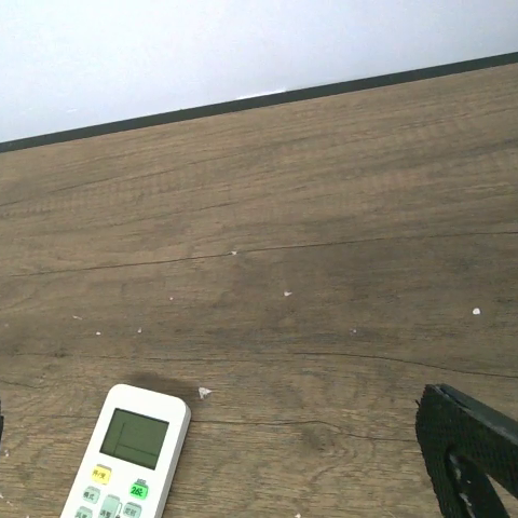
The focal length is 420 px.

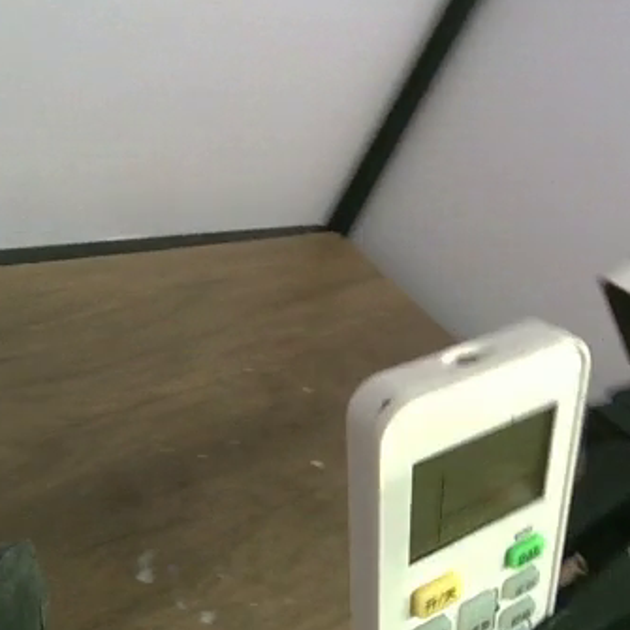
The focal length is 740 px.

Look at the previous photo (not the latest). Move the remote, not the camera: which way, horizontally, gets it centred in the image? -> right
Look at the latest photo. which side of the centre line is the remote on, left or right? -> right
